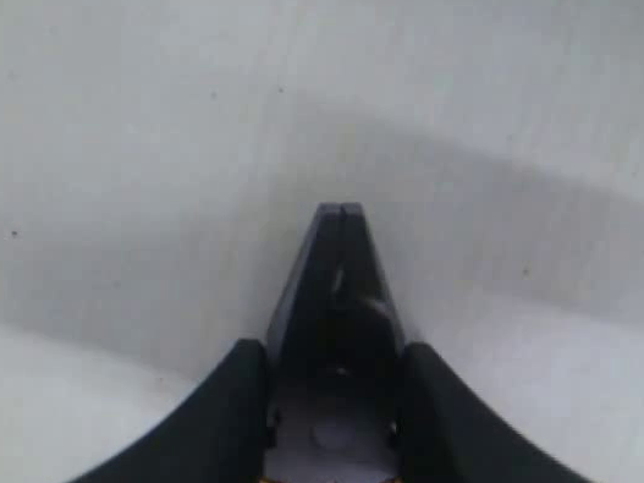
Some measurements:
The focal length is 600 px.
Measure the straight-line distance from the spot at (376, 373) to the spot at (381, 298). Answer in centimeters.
1.3 cm
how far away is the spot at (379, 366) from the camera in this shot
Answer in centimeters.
10.6 cm
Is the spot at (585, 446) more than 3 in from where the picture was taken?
yes
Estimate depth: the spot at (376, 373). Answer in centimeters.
10.6 cm
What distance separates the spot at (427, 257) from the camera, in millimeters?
118 mm
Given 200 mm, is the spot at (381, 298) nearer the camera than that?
yes
